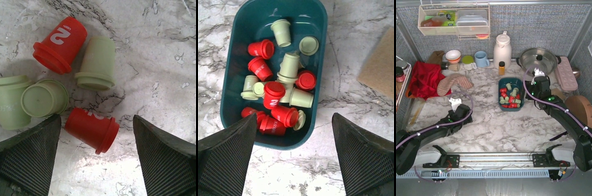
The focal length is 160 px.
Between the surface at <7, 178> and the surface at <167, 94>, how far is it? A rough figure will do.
The 3D distance between the surface at <167, 94> and the surface at <7, 178> comes to 16 cm.

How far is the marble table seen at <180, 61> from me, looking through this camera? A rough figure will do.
The picture puts the marble table seen at <180, 61> at a depth of 17 cm.

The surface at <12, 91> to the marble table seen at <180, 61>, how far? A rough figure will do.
The Euclidean distance from the surface at <12, 91> to the marble table seen at <180, 61> measures 16 cm.

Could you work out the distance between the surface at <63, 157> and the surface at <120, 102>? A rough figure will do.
The segment joining the surface at <63, 157> and the surface at <120, 102> has a length of 8 cm.

